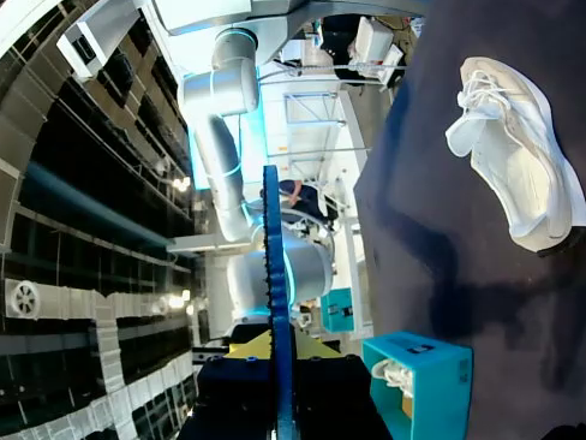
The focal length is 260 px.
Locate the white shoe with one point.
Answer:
(515, 150)

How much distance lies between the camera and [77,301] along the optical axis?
106.14 inches

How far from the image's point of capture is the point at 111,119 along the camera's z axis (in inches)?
133.73

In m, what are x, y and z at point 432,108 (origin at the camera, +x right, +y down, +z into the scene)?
(0.306, -0.246, 0.457)

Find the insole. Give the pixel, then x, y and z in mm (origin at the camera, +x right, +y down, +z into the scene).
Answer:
[277, 302], at (-6, 31, 92)

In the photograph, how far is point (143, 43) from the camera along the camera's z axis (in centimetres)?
367.8

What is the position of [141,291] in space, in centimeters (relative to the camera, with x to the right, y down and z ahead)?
(-331.5, 152.6, 467.9)

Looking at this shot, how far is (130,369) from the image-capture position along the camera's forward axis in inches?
145.10

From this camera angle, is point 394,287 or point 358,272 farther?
point 358,272

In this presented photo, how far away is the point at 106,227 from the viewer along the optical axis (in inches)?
148.94

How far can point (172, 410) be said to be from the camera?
14.734 feet

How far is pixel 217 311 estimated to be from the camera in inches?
268.39

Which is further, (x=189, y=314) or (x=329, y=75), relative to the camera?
(x=189, y=314)

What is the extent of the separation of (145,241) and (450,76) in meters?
5.901

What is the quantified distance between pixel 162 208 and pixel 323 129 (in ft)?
14.304

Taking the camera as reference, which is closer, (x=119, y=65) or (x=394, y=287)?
(x=394, y=287)

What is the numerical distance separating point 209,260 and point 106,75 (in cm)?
566.0

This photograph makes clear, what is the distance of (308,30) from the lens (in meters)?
2.219

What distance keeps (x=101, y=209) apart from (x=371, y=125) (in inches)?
167.44
